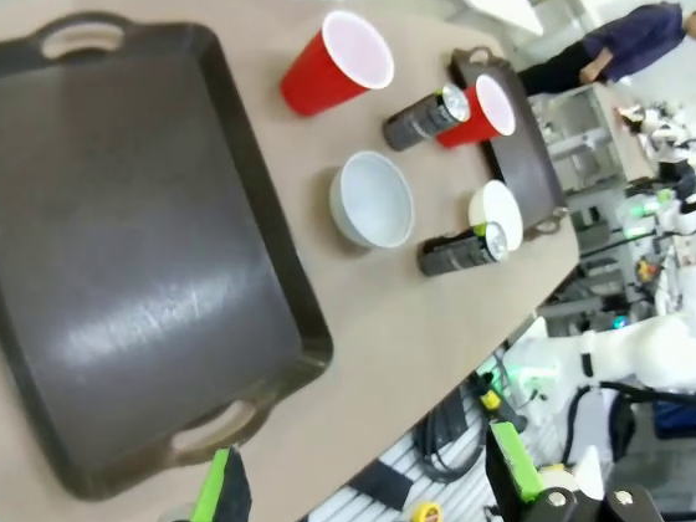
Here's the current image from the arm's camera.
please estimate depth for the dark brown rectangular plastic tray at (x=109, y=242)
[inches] Close to 13.3 inches.
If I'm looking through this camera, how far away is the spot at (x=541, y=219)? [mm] About 907 millimetres.
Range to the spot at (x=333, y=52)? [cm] The spot at (x=333, y=52) sits about 43.3 centimetres away.
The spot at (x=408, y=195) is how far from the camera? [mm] Looks like 538 millimetres.
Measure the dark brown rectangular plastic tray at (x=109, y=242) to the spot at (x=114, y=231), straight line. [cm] About 1.1 centimetres.
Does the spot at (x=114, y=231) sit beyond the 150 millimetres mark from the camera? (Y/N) Y
